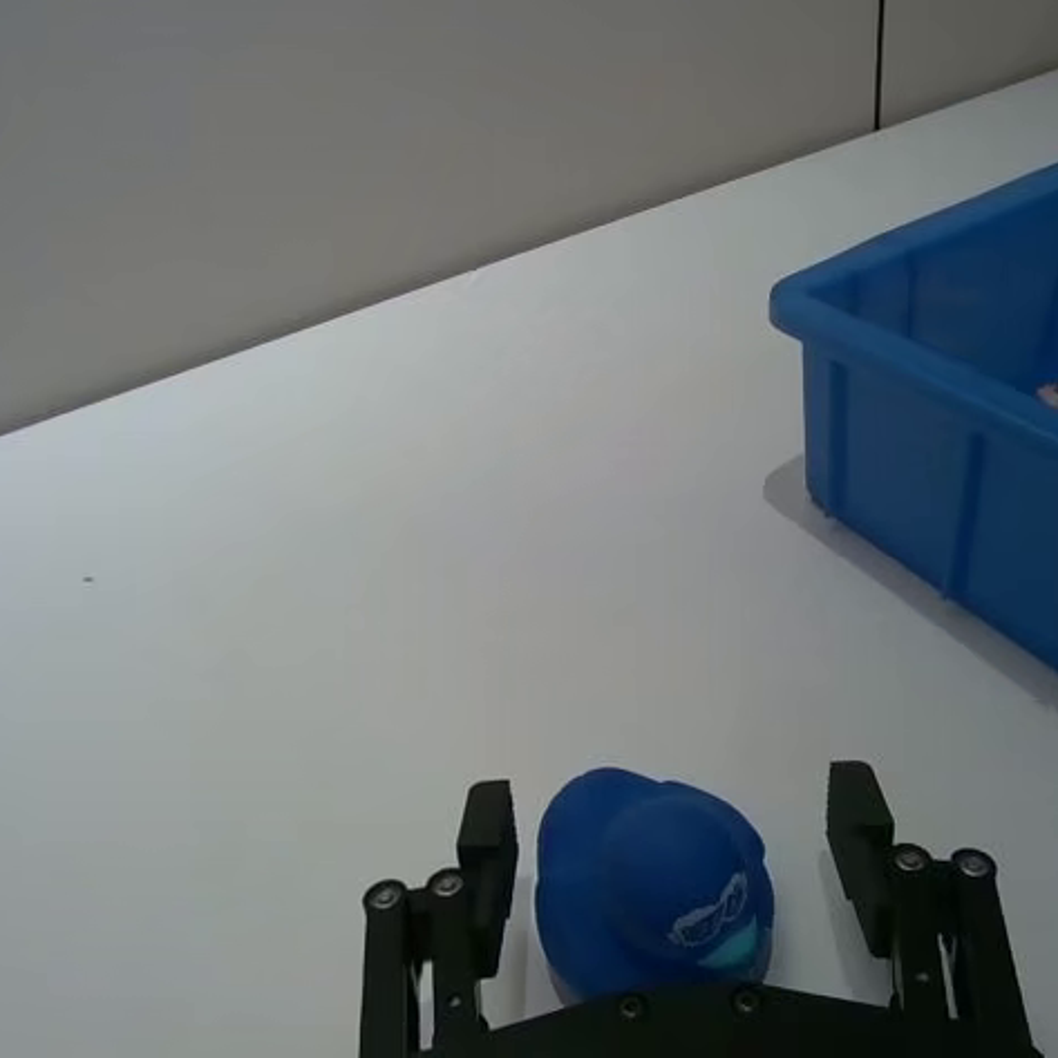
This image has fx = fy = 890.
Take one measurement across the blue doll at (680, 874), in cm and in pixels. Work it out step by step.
Real size ≈ 4.5 cm
Opposite edges: (535, 891), (766, 864)
Size in the image = √((766 − 535)² + (891 − 864)²) = 233 px
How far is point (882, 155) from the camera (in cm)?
51.3
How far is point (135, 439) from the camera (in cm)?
36.6
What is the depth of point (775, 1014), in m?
0.11
